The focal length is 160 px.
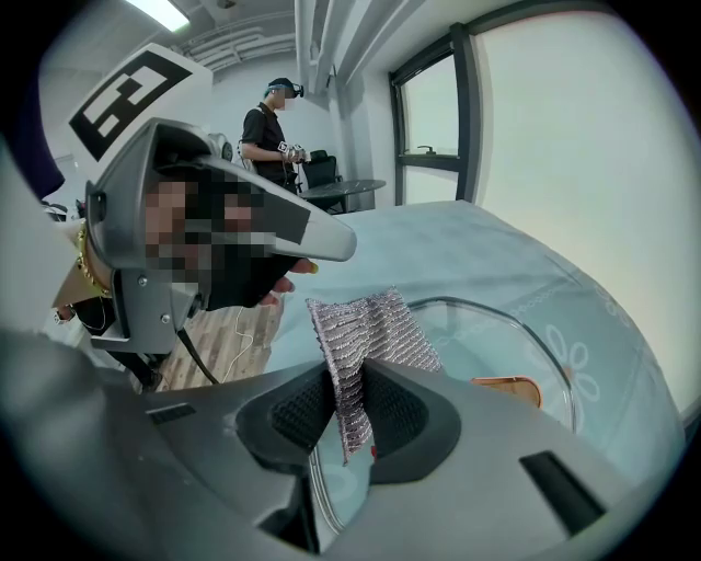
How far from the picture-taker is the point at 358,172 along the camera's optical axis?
205.0 cm

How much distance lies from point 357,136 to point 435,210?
1854 mm

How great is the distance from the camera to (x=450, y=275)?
0.891 ft

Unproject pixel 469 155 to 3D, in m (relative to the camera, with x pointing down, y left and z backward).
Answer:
(-0.712, -0.702, -0.698)

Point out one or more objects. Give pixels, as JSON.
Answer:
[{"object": "grey cloth", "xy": [370, 328]}]

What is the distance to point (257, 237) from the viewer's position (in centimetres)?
7.3

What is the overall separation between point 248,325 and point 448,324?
1367 millimetres

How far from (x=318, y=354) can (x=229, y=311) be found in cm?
151.8

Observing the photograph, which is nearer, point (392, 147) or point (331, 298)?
point (331, 298)

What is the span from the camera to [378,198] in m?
1.753

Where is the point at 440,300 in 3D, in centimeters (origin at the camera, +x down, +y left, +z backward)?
(3.6, -14.1, -23.2)

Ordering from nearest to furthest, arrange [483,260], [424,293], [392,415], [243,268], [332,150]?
[392,415] → [243,268] → [424,293] → [483,260] → [332,150]

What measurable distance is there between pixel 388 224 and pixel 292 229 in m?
0.451

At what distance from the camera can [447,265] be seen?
29.4 cm

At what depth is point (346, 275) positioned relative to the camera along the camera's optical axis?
0.307 metres

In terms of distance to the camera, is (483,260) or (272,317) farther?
(272,317)

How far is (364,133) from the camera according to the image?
1.434 metres

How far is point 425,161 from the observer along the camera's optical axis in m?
1.172
